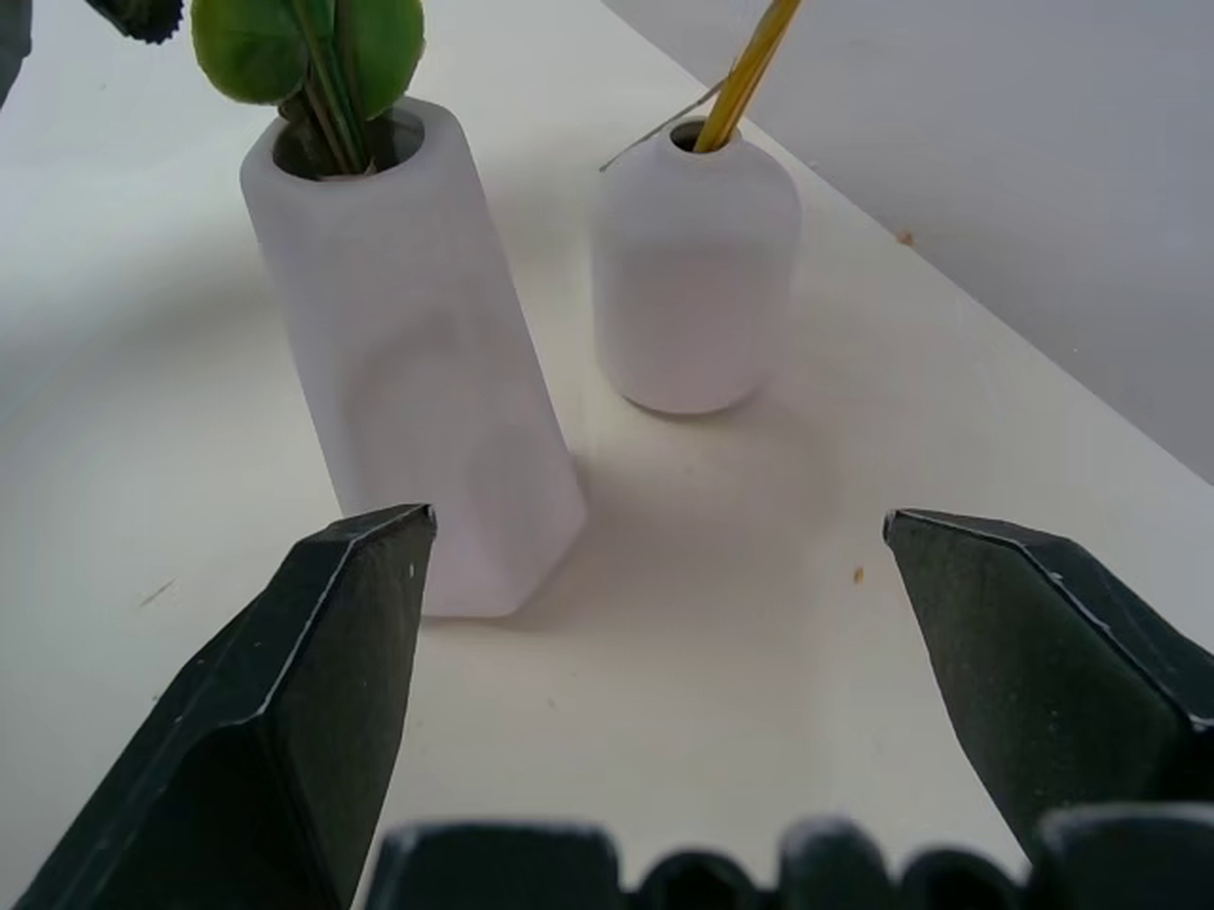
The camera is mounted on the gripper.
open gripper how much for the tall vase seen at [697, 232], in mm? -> 69 mm.
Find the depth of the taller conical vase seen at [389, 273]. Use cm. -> 14.7 cm.
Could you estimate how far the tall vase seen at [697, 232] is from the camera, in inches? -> 9.0 in.
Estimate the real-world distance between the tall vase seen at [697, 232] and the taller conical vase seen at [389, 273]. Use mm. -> 114 mm.
